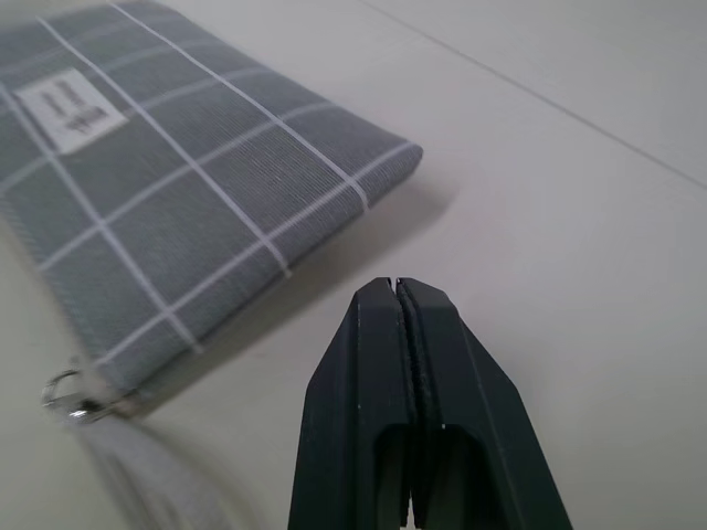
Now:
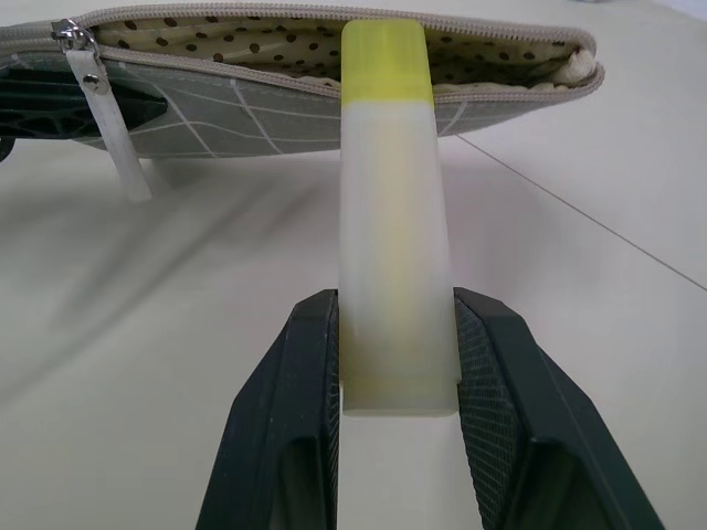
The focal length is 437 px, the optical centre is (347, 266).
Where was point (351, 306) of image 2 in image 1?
moved
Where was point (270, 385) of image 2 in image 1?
on the gripper
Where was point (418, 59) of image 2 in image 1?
out of view
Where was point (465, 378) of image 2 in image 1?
on the gripper
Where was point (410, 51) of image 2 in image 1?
out of view
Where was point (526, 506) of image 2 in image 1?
on the gripper
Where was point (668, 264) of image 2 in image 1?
out of view
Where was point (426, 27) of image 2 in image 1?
out of view
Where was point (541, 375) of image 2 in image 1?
on the gripper
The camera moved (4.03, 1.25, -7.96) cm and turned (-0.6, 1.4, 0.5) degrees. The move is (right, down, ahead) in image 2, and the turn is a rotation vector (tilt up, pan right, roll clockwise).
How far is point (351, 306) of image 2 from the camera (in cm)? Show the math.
In image 1: it moved, so can't triangulate
Depth ≈ 9.0 cm
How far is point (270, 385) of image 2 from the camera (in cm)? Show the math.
In image 1: it moves with the camera, so can't triangulate
Depth ≈ 6.6 cm
